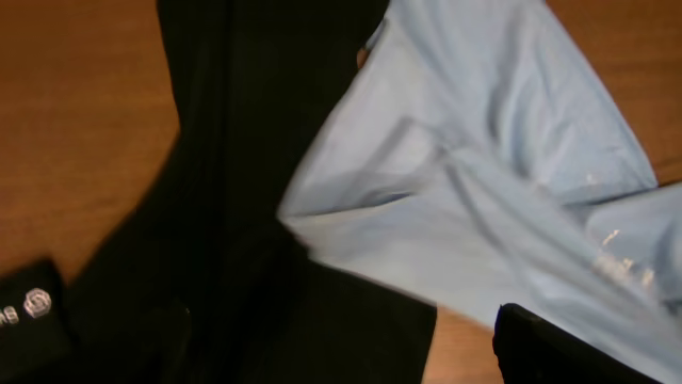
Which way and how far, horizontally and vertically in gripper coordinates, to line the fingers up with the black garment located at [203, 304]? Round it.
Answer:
left 12 cm / down 14 cm
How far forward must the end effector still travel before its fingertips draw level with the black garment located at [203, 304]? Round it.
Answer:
15 cm
